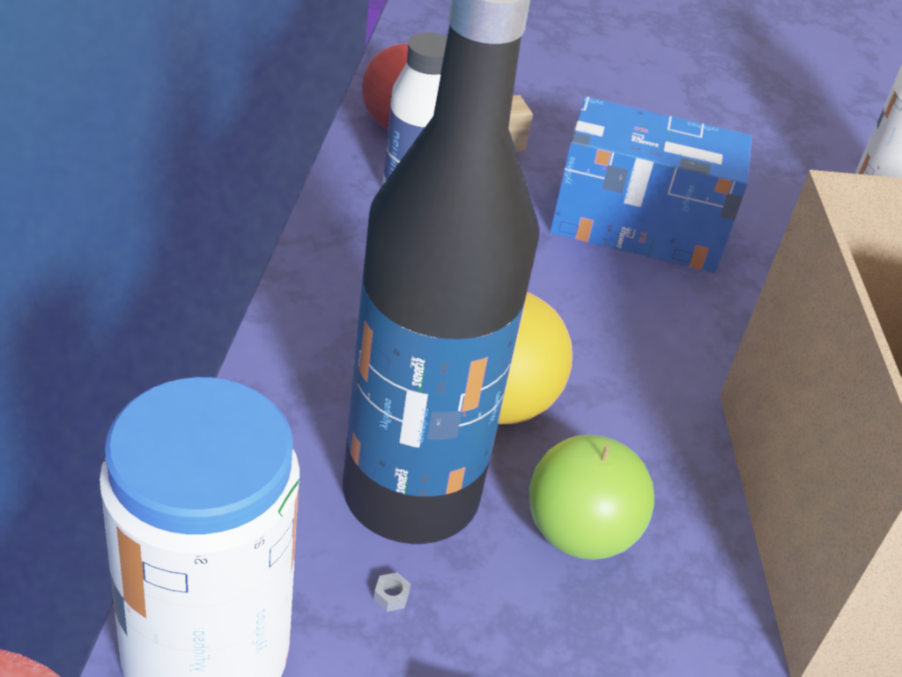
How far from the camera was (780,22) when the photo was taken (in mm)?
1110

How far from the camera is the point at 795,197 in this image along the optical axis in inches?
36.08

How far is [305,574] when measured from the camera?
0.62 meters

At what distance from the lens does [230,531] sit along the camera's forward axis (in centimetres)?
47.0

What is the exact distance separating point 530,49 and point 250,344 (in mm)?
418

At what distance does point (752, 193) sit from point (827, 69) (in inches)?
8.53

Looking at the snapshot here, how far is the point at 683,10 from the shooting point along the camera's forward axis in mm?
1104

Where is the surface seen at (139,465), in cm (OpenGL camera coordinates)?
(-11.8, -4.8, -46.8)

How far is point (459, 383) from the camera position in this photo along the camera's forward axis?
564mm

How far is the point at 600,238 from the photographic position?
0.84 m

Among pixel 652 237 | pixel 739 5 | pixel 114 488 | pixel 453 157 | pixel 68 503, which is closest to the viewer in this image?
pixel 114 488

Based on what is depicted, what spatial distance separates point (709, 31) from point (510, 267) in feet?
2.09

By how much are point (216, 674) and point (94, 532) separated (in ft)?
1.91

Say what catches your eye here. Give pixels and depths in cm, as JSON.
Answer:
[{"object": "jar", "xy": [201, 531], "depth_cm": 46.3}, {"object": "box", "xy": [652, 184], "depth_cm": 80.3}]

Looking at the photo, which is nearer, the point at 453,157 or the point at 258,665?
the point at 453,157

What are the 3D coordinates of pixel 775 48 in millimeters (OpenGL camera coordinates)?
(283, 252, -1074)

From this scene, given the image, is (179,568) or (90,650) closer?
(179,568)

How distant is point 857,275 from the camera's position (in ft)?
1.90
